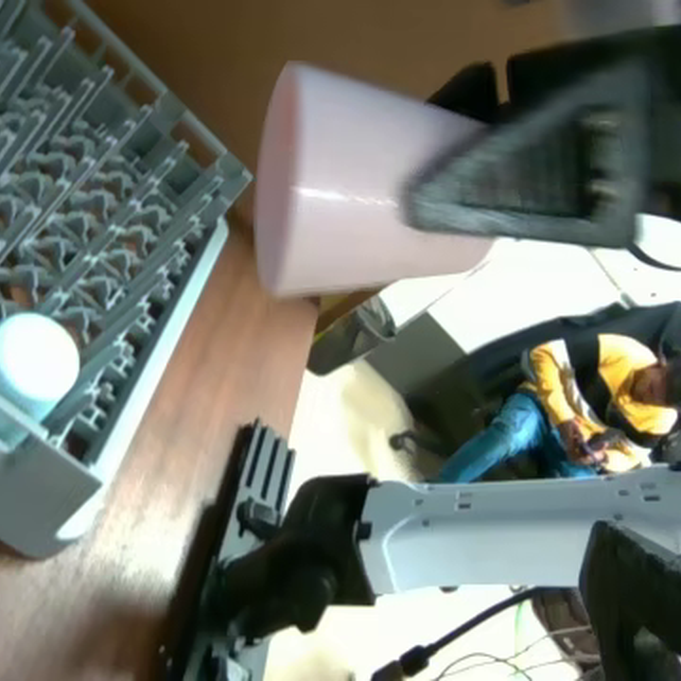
- Lining up with the pink cup @ (352, 135) — what's the left/right and up/down move for the gripper?
- right by 2.1 cm and up by 4.5 cm
- How far forward of the tool tip is the pink cup @ (352, 135), along the tool axis?
- around 13.4 cm
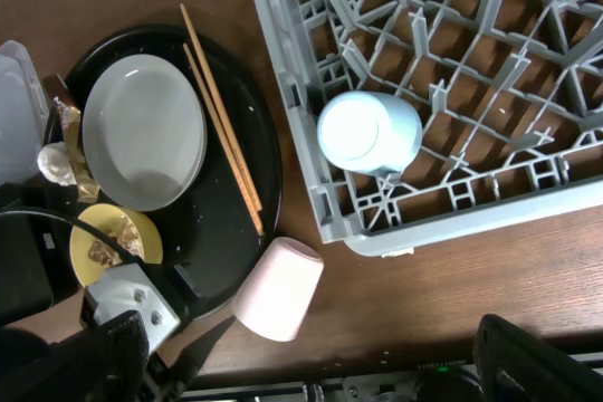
- How far forward of the tool tip is the yellow bowl @ (101, 216), along the tool axis?
- around 33.0 cm
